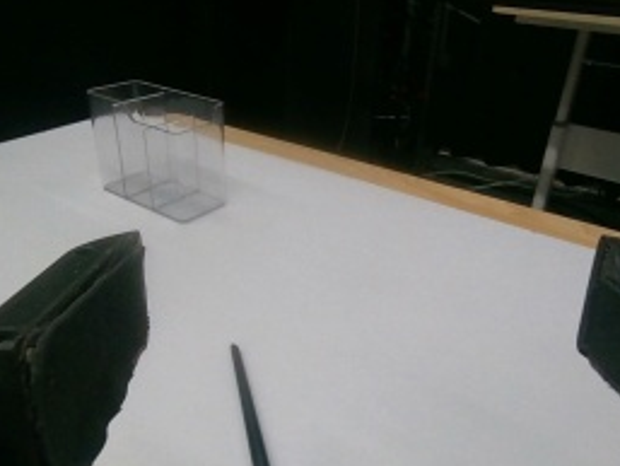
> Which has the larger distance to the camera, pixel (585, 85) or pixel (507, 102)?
pixel (507, 102)
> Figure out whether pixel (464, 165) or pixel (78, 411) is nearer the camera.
pixel (78, 411)
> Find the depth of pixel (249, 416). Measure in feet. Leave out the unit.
0.9
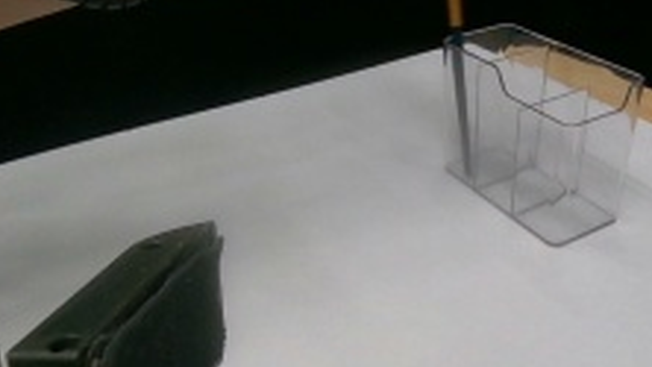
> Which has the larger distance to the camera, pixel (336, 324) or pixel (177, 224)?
pixel (177, 224)
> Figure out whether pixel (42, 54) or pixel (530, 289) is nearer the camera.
pixel (530, 289)
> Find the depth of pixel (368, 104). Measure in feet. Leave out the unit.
2.0
